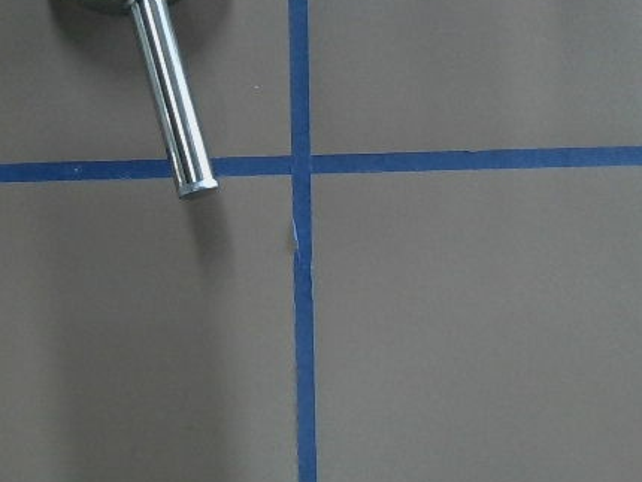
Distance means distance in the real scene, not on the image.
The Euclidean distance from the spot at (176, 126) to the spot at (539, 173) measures 18.7 cm.
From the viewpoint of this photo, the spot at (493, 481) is 36.7 cm away.
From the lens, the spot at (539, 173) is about 36.2 cm away.
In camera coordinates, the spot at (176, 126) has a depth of 30.5 cm.
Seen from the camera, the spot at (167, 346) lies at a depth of 36.4 cm.
